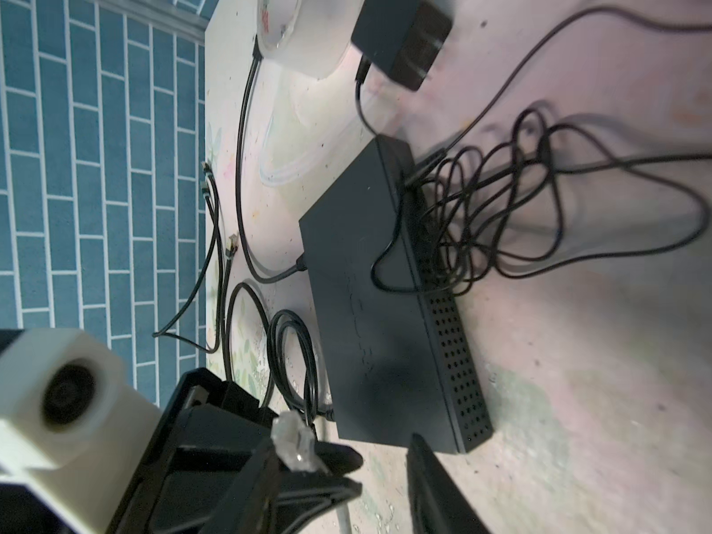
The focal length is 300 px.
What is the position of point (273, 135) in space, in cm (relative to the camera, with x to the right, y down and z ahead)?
(-9.6, -13.9, 34.3)

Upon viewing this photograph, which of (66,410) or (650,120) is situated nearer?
(66,410)

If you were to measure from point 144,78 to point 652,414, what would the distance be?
791 mm

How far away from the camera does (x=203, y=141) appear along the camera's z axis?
647 millimetres

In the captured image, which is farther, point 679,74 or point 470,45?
point 470,45

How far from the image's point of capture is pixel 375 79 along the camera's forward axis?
211mm

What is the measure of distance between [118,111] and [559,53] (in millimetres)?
702

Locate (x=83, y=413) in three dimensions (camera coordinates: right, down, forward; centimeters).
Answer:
(-8.3, 4.2, 8.4)

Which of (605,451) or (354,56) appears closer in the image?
(605,451)

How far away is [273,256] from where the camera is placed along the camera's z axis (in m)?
0.35

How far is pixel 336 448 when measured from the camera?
0.387ft

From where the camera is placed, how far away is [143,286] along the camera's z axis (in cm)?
59.8

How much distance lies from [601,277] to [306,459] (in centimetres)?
12.4

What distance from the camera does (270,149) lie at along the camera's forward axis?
346 mm

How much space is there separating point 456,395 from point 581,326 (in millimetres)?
57

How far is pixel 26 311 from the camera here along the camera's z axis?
48.9 centimetres

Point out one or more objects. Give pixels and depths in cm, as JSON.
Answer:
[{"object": "bench", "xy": [597, 416], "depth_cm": 11.8}]

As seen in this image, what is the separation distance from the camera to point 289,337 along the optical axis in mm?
317
